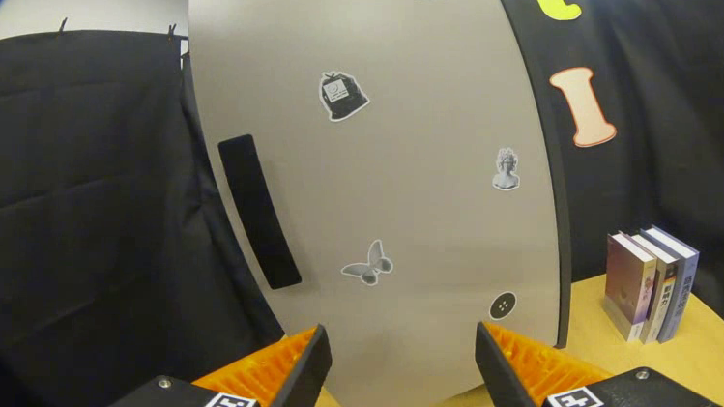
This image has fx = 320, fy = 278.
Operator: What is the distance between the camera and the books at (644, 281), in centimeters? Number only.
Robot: 35.3
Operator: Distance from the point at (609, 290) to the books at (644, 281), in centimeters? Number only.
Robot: 18.5
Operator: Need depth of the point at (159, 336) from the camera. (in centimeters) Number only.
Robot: 79.9
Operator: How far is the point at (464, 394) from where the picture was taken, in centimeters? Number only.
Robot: 49.8
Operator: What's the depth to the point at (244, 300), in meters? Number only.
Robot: 1.093
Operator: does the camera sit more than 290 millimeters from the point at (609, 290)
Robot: yes
